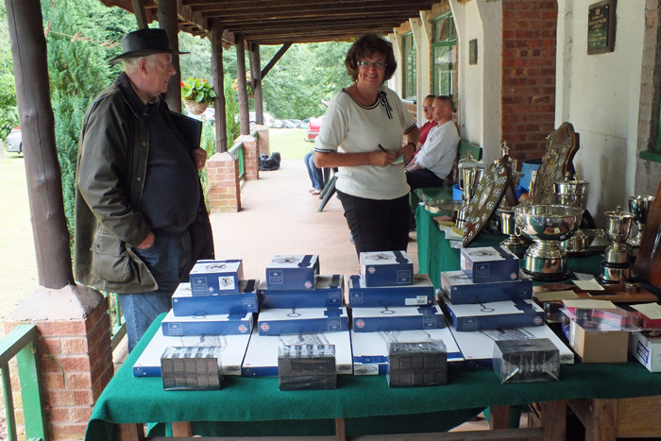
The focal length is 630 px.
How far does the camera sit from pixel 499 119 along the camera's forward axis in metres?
5.73

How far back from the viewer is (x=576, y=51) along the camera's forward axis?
397cm

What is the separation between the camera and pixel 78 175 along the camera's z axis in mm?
2400

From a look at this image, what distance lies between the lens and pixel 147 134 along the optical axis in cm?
249

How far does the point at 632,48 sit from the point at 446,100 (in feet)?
9.47

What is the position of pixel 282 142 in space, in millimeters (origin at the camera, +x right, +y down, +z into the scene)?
(-1772, -2912, 23250)

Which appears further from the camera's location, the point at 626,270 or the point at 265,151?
the point at 265,151

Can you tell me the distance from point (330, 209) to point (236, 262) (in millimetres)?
6414

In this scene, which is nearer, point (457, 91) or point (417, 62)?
point (457, 91)

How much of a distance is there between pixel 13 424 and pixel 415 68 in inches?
356

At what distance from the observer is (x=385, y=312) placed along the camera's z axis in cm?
179

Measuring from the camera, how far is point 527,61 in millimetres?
5578

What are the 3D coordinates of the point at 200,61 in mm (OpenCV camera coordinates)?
(-6582, -8042, 31719)

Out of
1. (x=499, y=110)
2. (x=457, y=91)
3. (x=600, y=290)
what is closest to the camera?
(x=600, y=290)

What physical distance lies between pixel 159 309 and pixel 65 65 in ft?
8.23

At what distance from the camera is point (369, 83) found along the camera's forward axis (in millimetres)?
2943

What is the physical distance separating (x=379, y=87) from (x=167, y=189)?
1.17 meters

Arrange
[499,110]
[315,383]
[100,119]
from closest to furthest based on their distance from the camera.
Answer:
[315,383] → [100,119] → [499,110]

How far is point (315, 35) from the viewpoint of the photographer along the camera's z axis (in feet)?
40.5

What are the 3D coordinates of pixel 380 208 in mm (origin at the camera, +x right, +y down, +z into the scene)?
(245, -61, 3096)

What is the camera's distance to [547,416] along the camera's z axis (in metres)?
1.71

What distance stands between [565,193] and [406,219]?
831mm

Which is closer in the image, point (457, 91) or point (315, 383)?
point (315, 383)
